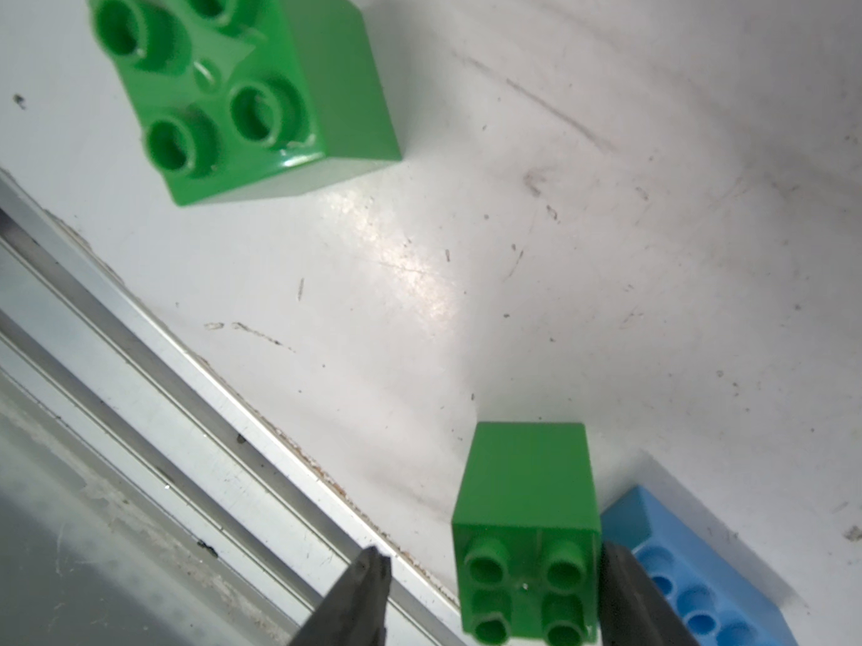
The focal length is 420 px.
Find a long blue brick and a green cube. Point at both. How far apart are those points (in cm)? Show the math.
Long blue brick: pixel (733, 620), depth ~ 11.3 cm
Green cube: pixel (525, 516), depth ~ 8.9 cm
Offset in the image plane ~ 6.8 cm
Depth offset = 11.3 - 8.9 = 2.4 cm
Straight-line distance = sqrt(offset in the image plane**2 + depth offset**2) = sqrt(6.8**2 + 2.4**2) = 7.2 cm
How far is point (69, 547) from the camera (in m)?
0.163
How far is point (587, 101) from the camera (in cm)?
9.6
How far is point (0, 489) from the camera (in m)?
0.158
